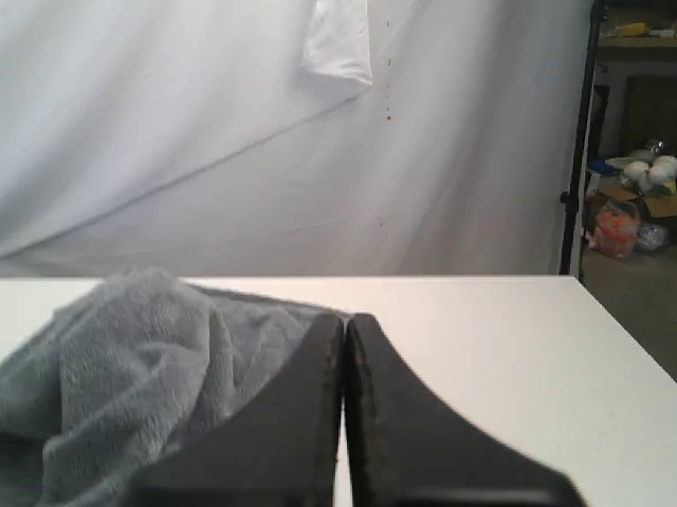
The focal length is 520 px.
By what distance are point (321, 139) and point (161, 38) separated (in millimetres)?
392

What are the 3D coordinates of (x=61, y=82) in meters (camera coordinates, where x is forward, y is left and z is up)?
(1.105, 0.579, 0.315)

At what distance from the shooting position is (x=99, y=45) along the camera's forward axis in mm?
1086

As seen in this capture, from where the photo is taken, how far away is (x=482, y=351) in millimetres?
540

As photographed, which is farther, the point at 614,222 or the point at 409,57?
the point at 614,222

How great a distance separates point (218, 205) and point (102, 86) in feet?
1.141

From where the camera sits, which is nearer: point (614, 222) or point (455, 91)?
point (455, 91)

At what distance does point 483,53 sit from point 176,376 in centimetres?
102.3

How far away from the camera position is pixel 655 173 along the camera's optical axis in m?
3.006

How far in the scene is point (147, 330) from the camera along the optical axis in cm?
40.2

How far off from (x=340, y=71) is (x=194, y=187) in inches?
16.68

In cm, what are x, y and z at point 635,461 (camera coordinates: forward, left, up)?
(39.4, -22.3, -17.2)

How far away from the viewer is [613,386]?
1.580ft

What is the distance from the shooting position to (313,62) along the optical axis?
109.6 centimetres

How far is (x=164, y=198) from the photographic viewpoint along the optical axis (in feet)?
3.960

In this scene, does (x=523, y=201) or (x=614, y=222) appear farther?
(x=614, y=222)

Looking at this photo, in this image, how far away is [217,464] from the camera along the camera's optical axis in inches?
2.28

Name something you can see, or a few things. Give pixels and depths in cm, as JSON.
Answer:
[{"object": "smaller white cloth", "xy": [340, 37], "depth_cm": 107.7}, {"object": "cardboard box", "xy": [647, 203], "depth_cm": 292.6}, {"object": "dark upright post", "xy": [580, 137], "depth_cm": 120.3}]
